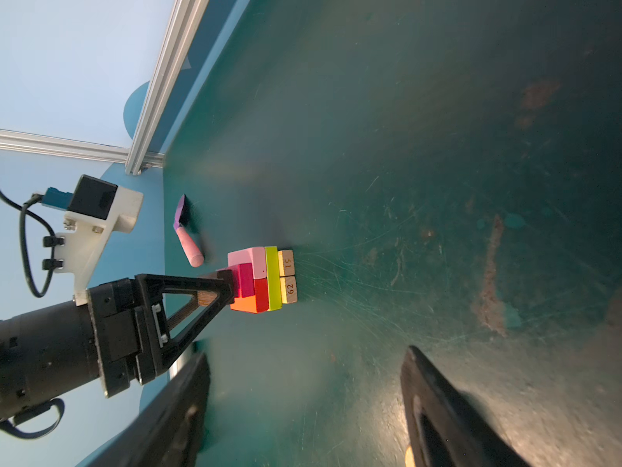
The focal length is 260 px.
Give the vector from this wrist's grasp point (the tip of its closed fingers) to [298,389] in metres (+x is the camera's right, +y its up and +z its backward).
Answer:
(-0.008, -0.106, -0.184)

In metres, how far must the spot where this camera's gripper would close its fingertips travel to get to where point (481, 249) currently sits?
0.120

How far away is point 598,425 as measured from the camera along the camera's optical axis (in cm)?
12.4

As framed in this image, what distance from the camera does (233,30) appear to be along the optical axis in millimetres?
391

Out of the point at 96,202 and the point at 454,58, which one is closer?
the point at 454,58

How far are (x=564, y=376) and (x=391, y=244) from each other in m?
0.102

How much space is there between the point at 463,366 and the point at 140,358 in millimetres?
197

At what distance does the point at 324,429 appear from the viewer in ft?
0.832

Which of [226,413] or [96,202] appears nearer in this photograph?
[96,202]

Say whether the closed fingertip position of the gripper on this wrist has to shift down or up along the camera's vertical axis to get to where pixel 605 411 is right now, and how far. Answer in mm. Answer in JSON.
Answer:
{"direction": "down", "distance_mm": 26}

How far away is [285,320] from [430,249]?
0.595ft

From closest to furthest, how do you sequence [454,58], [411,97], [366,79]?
1. [454,58]
2. [411,97]
3. [366,79]

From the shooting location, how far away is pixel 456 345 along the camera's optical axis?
0.165 metres

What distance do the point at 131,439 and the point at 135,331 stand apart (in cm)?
13.0

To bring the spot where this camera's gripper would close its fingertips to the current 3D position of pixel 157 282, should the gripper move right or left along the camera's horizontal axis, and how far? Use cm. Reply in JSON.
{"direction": "left", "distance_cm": 10.5}

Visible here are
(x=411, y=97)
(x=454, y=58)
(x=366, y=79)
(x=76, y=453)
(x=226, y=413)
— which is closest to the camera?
(x=454, y=58)

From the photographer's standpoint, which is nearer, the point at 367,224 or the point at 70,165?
the point at 367,224

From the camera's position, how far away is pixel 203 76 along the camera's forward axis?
1.603 feet

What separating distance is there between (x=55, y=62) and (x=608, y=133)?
706 mm

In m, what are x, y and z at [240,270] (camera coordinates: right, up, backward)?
(-0.069, -0.032, -0.252)

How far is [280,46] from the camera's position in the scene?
29.5cm

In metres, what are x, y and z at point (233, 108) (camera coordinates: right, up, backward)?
(-0.123, 0.186, -0.396)

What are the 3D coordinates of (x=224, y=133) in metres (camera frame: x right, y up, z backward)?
(-0.144, 0.157, -0.420)

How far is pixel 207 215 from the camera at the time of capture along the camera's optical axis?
18.91 inches

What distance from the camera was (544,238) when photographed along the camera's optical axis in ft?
0.435

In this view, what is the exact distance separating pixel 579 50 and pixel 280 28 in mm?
282

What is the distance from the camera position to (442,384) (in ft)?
0.260
